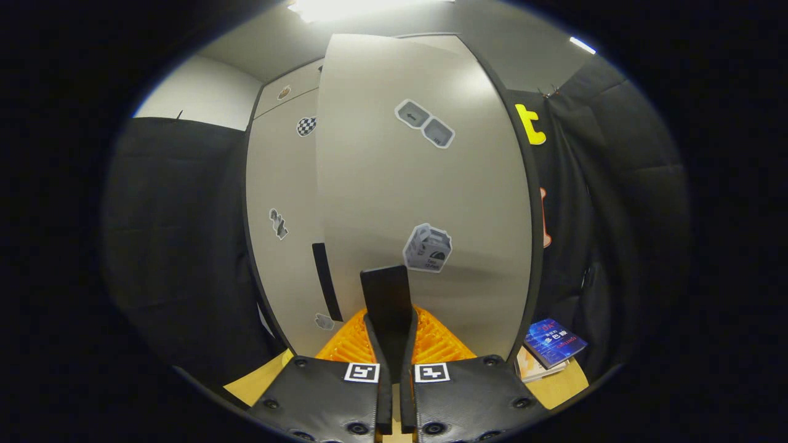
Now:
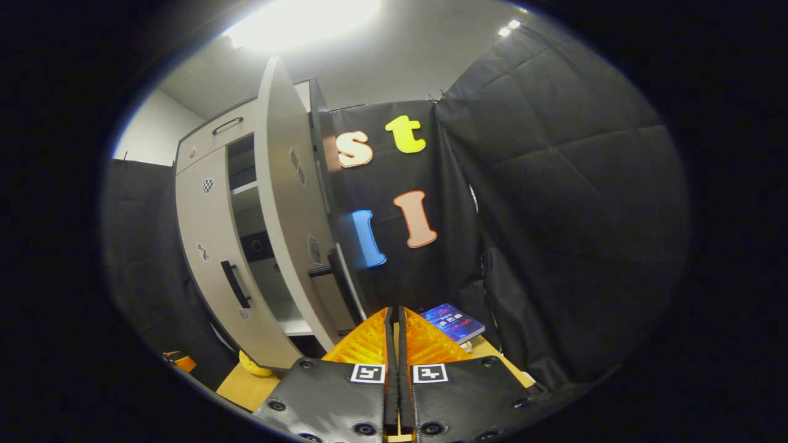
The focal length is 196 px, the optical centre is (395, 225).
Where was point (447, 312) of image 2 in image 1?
[551, 328]
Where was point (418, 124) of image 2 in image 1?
[536, 116]
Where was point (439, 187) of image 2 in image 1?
[557, 187]
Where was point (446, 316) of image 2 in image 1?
[550, 332]
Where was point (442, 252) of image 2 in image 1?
[548, 261]
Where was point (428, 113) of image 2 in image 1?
[542, 106]
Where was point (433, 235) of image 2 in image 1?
[548, 239]
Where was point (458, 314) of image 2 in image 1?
[563, 331]
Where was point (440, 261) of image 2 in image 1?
[545, 270]
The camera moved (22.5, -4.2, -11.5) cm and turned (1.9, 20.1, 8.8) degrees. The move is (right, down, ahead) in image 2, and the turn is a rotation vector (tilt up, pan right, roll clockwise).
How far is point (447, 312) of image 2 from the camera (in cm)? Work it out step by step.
In image 1: (551, 328)
Lens distortion: too large to triangulate
Depth ≈ 72.0 cm
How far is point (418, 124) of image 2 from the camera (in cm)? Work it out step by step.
In image 1: (536, 116)
Lens distortion: too large to triangulate
Depth ≈ 101.0 cm
